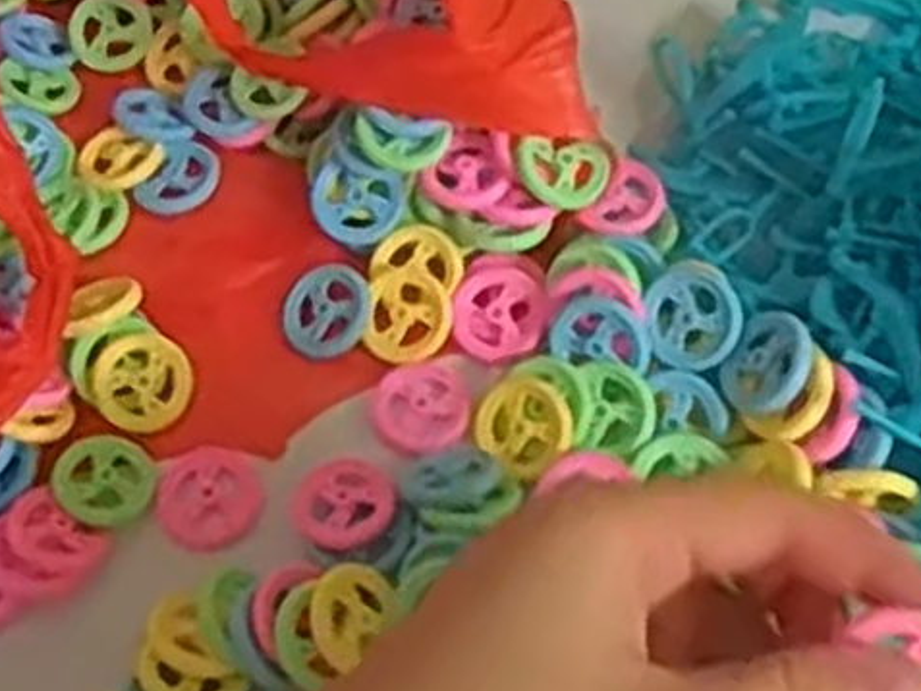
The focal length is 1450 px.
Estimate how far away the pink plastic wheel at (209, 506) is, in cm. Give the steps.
Edge pixels: (154, 500), (265, 500)
Physical size ≈ 3.2 cm
Size in the image = 265 - 154 = 111 px
Depth = focal length × physical size / size in the image = 1450 × 3.2 / 111 = 41.8 cm
